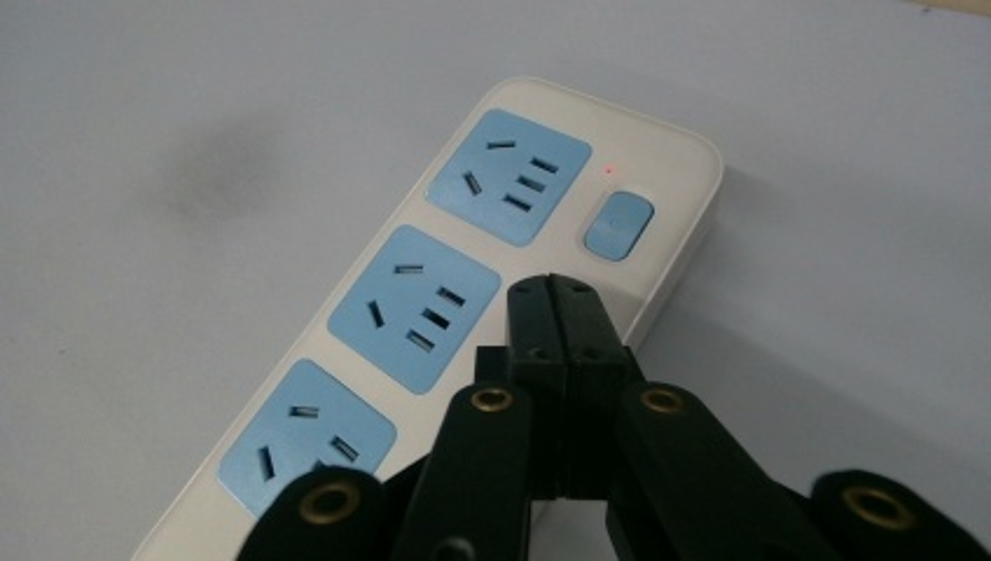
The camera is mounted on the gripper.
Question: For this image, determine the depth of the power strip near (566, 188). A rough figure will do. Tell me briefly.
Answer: Approximately 5 in.

